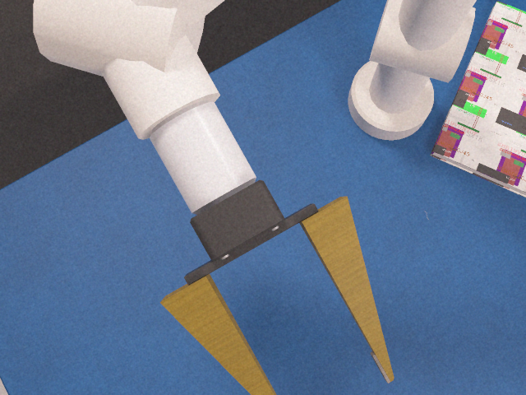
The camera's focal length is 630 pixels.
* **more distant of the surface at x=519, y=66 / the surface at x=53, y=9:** surface at x=519, y=66
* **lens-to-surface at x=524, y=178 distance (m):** 0.746
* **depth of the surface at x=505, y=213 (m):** 0.748
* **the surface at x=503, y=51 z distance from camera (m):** 0.795
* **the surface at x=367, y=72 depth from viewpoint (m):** 0.760
